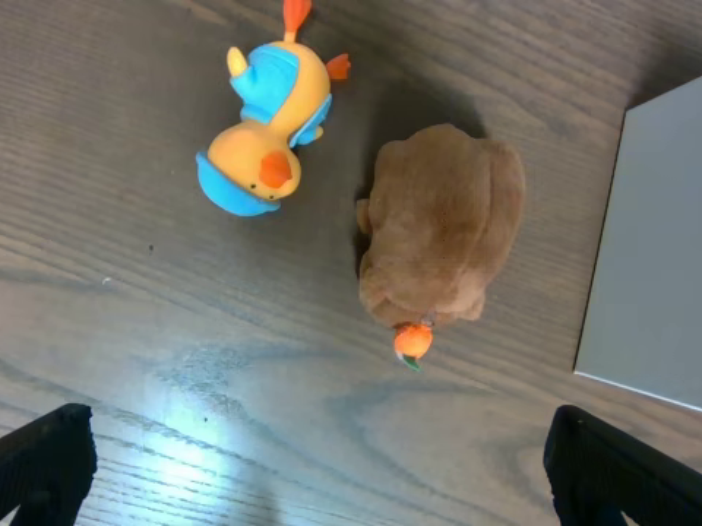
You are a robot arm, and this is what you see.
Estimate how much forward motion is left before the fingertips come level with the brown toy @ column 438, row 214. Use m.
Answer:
Something like 0.14 m.
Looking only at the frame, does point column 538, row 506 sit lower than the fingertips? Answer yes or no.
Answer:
Yes.
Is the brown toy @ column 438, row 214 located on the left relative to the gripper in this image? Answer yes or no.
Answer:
no
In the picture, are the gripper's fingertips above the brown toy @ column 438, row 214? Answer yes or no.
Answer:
No.
